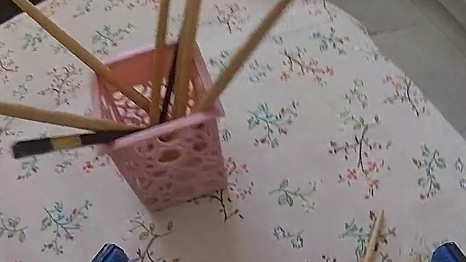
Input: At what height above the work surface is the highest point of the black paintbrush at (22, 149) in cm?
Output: 15.1
